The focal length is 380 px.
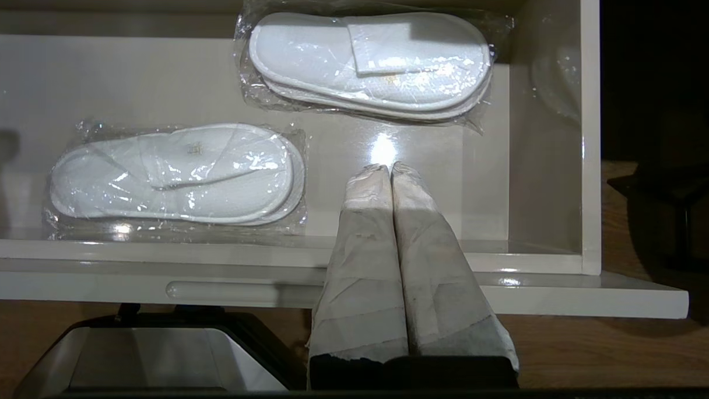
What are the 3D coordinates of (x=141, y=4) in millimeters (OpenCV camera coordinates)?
(-249, -227, 431)

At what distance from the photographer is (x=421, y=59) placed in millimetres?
395

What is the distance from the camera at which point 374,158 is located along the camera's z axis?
1.413 feet

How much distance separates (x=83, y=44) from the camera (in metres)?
0.438

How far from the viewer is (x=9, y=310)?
2.683 ft

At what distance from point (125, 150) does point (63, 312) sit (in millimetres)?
629

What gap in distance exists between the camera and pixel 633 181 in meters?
0.822

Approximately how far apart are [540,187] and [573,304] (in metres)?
0.134

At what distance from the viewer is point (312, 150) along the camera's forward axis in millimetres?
432

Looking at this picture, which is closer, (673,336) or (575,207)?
(575,207)

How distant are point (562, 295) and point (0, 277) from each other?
40.3 cm

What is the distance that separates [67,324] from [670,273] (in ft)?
4.395

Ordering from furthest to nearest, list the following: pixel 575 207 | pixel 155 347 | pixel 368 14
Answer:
pixel 155 347 > pixel 368 14 > pixel 575 207

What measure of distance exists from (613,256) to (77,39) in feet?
3.367

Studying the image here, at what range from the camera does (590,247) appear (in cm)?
28.9

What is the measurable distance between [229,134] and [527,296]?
1.136ft

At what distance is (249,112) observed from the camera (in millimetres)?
434

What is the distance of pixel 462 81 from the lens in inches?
15.63

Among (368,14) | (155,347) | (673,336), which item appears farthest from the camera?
(673,336)

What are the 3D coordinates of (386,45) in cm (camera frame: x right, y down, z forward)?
(3.3, -16.3, 39.4)

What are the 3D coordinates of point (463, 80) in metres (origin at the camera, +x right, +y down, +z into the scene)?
(0.116, -0.127, 0.396)

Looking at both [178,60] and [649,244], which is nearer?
[178,60]

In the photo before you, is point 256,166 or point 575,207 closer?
point 575,207
